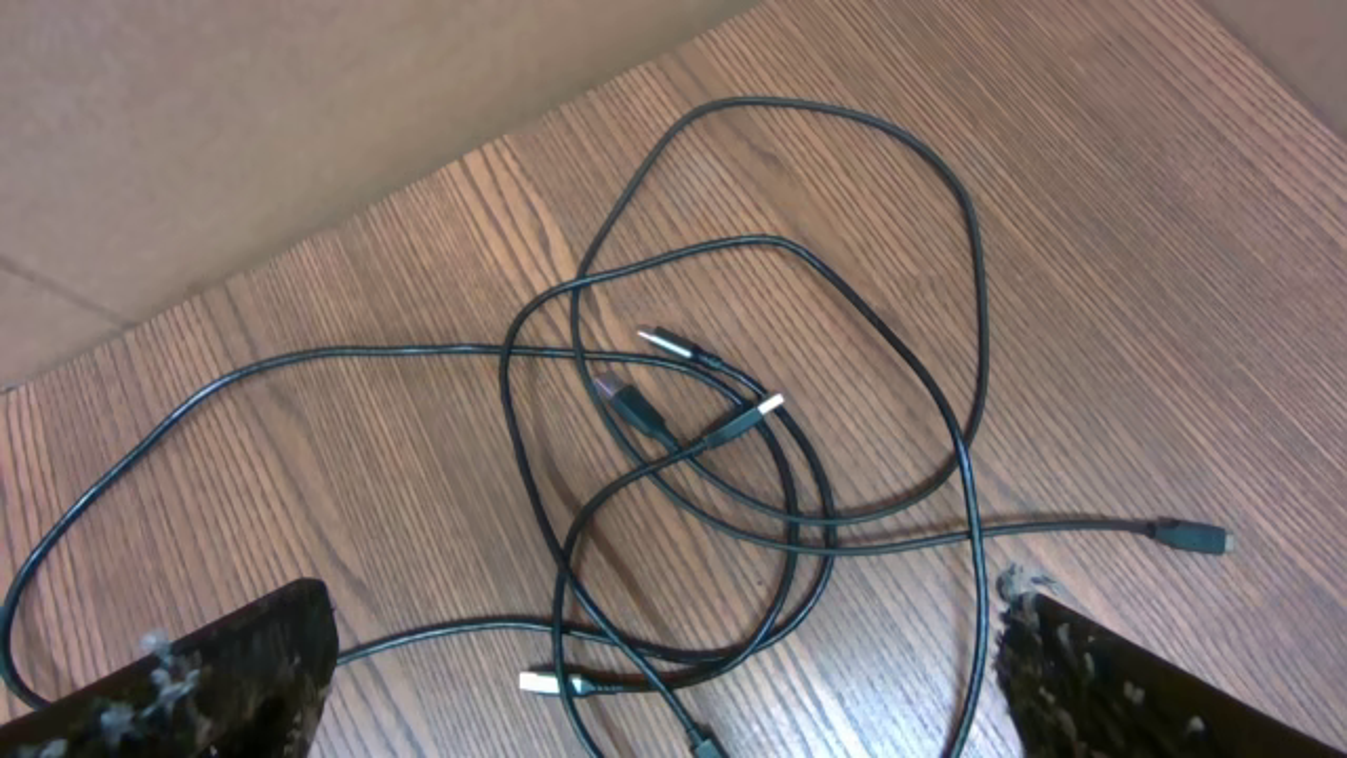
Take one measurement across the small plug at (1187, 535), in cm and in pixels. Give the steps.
True size ≈ 3.6 cm
Edge pixels: (1149, 530), (1235, 542)
Size in the image = √((1235 − 1149)² + (542 − 530)²) = 87 px
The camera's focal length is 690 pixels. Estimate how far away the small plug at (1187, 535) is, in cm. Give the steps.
Distance from the camera = focal length × true size ÷ size in the image = 690 × 3.6 ÷ 87 = 28.6 cm
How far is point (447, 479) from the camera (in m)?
0.334
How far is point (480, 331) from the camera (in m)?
0.356
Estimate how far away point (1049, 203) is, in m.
0.360
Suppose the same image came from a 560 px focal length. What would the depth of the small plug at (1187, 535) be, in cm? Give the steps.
Distance from the camera = focal length × true size ÷ size in the image = 560 × 3.6 ÷ 87 = 23.2 cm
